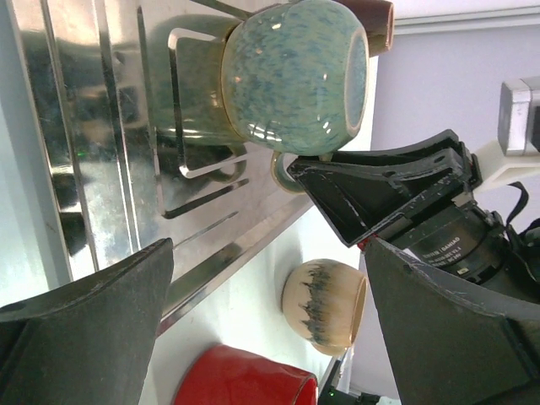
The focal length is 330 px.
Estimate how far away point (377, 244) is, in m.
0.130
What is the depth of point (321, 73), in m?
0.201
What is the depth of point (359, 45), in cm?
22.6
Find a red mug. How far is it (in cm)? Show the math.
Pixel: (228, 375)
Edge pixels: (186, 374), (313, 374)
Apparent size = 313 - 186 = 127 px
Physical size ≈ 9.4 cm
Depth = focal length * physical size / apparent size = 330 * 9.4 / 127 = 24.4 cm
